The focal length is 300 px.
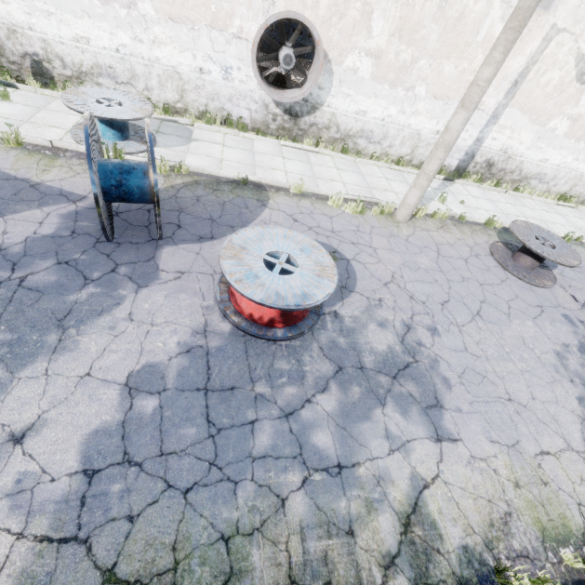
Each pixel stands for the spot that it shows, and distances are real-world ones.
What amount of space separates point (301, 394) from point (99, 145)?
5.71 metres

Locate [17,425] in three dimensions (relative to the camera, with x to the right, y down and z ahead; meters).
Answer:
(-3.20, 1.54, 3.46)

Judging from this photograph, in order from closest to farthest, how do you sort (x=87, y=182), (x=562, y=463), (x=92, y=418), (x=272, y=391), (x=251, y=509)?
1. (x=251, y=509)
2. (x=92, y=418)
3. (x=272, y=391)
4. (x=562, y=463)
5. (x=87, y=182)

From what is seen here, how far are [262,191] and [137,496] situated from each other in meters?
7.27

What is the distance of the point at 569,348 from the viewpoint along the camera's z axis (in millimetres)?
7003

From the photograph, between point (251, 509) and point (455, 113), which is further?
point (455, 113)

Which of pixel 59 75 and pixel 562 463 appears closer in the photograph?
pixel 562 463

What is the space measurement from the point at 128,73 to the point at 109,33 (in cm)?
96

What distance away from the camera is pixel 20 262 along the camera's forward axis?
16.2 feet

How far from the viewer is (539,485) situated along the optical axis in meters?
4.52

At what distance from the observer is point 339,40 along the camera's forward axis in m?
9.39

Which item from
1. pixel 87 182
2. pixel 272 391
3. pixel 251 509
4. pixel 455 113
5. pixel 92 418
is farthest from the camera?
pixel 455 113

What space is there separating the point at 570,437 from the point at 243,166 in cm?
989

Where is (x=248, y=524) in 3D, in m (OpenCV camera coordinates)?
(-0.50, 2.63, 3.37)

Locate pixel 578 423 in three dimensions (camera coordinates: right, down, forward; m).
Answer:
(5.32, 2.44, 5.53)

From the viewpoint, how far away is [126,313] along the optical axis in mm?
4765

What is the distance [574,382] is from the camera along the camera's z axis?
625 centimetres

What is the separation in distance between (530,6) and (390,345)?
7.07 m

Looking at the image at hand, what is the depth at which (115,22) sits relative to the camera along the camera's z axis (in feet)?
28.1

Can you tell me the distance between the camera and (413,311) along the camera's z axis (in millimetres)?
6525

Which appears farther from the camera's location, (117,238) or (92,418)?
(117,238)

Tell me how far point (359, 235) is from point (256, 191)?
3112 mm

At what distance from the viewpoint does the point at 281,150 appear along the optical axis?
10.6 meters
